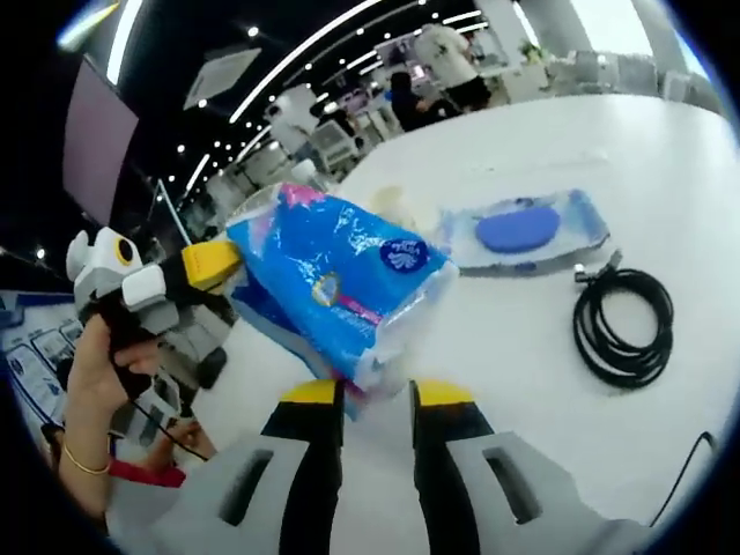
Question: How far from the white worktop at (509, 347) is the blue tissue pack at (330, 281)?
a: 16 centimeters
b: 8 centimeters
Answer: a

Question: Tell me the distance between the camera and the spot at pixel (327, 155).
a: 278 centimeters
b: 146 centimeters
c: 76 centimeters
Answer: a

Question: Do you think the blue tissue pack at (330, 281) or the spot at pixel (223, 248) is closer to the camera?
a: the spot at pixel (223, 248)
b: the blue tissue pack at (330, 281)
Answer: b

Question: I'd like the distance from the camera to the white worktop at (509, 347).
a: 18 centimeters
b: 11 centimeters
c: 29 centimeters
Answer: a

